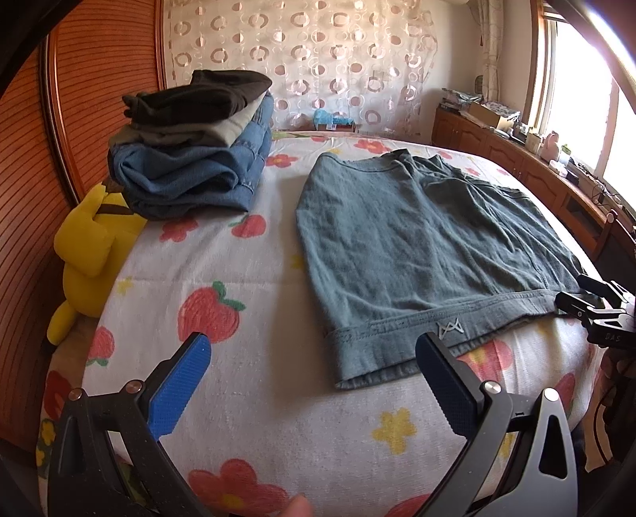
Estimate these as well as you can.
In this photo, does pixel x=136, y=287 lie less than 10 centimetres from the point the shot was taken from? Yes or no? No.
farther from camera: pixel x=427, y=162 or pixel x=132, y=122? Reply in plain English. Pixel x=427, y=162.
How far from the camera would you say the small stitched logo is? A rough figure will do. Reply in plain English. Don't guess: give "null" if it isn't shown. The depth is 14 centimetres.
